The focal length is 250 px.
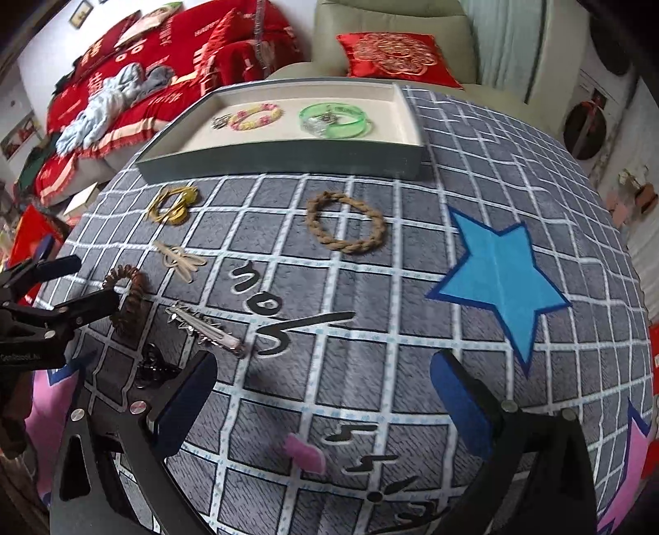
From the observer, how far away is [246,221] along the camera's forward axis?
0.593ft

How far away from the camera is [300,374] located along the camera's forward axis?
125 millimetres

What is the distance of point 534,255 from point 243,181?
26.1 centimetres

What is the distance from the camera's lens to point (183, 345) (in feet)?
0.442

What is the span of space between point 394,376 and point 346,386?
26 millimetres

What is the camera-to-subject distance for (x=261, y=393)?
12.1 cm

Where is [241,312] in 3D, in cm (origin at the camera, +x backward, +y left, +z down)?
(-14.4, 4.8, 1.9)

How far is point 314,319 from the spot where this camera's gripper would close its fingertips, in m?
0.020

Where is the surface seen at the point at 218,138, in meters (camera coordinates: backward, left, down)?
(-0.253, 0.127, -0.173)

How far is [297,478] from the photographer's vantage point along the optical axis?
0.097 metres

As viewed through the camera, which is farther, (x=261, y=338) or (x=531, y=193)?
(x=531, y=193)

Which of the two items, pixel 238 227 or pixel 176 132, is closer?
pixel 238 227

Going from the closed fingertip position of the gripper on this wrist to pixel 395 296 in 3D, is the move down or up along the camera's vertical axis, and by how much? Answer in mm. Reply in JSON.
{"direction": "up", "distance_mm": 27}

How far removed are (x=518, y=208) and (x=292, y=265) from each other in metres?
0.215

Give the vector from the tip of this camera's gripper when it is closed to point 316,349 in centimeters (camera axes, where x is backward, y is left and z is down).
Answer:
(-0.3, 0.4, 0.0)

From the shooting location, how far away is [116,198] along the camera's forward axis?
0.230m

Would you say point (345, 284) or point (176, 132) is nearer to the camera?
point (345, 284)

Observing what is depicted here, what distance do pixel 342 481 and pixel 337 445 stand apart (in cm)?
2.0

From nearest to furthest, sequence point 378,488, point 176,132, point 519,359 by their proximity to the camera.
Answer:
point 378,488 < point 519,359 < point 176,132

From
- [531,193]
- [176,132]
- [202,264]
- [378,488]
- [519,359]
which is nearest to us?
[378,488]

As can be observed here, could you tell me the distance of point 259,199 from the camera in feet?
0.631

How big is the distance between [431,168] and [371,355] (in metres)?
0.182

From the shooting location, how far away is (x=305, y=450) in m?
0.105

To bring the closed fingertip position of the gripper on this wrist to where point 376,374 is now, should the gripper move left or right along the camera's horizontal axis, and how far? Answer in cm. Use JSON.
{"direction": "right", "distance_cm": 2.7}

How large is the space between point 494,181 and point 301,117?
218 millimetres

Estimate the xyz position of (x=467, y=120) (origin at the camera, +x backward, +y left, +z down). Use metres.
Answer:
(-0.272, -0.213, -0.236)

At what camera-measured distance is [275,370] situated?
127 mm
